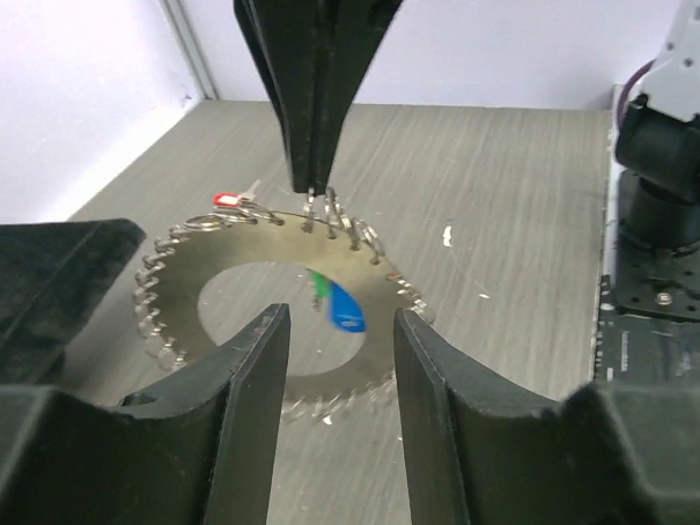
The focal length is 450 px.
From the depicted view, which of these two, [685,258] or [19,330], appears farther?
[685,258]

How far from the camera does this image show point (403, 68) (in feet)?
2.401

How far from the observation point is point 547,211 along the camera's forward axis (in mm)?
498

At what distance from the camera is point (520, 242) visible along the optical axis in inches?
18.62

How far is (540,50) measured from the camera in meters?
0.645

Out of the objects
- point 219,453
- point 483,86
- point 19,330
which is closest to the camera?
point 219,453

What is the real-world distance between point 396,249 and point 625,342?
0.761 feet

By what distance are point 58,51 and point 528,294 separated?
71.1 centimetres

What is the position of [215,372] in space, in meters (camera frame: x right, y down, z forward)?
(-0.026, 0.021, 0.087)

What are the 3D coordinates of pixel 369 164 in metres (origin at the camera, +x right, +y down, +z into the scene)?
(0.027, -0.134, 0.623)

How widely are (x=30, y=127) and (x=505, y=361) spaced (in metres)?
0.684

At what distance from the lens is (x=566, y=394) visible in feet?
1.160

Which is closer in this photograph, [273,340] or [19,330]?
[273,340]

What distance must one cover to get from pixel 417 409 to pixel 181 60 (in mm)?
922

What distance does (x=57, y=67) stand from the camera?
64.8cm

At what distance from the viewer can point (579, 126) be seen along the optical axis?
59.5cm

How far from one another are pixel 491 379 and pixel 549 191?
1.602ft

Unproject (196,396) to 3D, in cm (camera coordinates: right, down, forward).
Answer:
(-2.5, 2.2, 7.4)

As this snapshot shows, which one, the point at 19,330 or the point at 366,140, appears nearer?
the point at 19,330

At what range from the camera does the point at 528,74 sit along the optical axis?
0.674 meters

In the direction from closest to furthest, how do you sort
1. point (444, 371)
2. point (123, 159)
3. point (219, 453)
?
point (219, 453)
point (444, 371)
point (123, 159)

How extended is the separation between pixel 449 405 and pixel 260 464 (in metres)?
0.050

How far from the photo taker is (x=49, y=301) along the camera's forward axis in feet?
1.205
